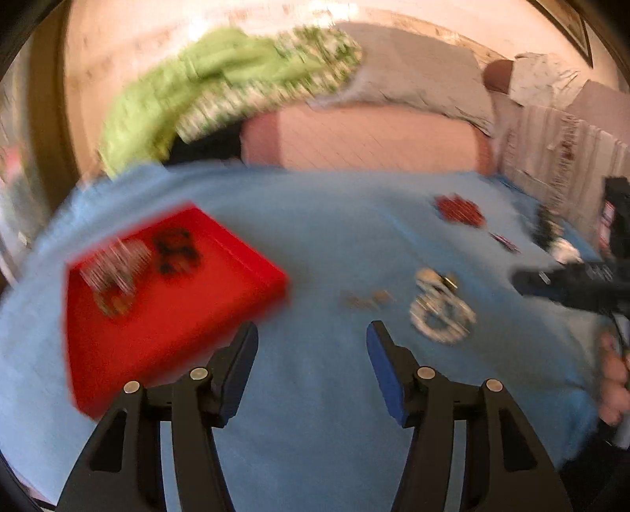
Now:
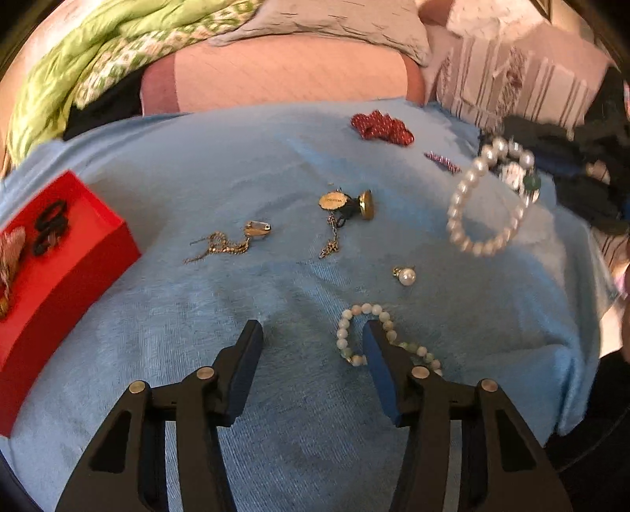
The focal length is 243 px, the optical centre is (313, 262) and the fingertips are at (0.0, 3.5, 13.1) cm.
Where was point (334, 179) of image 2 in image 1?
[425, 256]
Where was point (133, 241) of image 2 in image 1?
[284, 290]
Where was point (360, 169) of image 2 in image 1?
[445, 249]
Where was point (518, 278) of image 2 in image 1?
[549, 337]
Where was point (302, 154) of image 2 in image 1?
[399, 230]
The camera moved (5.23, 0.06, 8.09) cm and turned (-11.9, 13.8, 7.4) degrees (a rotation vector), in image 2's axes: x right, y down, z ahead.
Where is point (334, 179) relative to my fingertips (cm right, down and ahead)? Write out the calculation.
In image 1: (425, 256)
Lens distortion: too large to triangulate
Depth ≈ 23.8 cm
Right of the camera ≈ 2.2 cm
Down from the camera ≈ -8.5 cm
From the fingertips = (right, down, depth) - fingertips = (2.2, -8.5, 23.8) - (0.0, 3.5, 13.1) = (2.2, -12.0, 10.7) cm
If I closed now, would that point be between the fingertips? no
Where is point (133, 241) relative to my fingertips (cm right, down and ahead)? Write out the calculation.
In image 1: (284, 290)
Lens distortion: too large to triangulate
Depth ≈ 14.2 cm
Right of the camera ≈ -13.3 cm
Down from the camera ≈ -1.6 cm
From the fingertips = (right, down, depth) - fingertips = (-13.3, -1.6, 14.2) - (0.0, 3.5, 13.1) = (-13.3, -5.1, 1.1) cm
If I closed now, would that point be between the fingertips? no
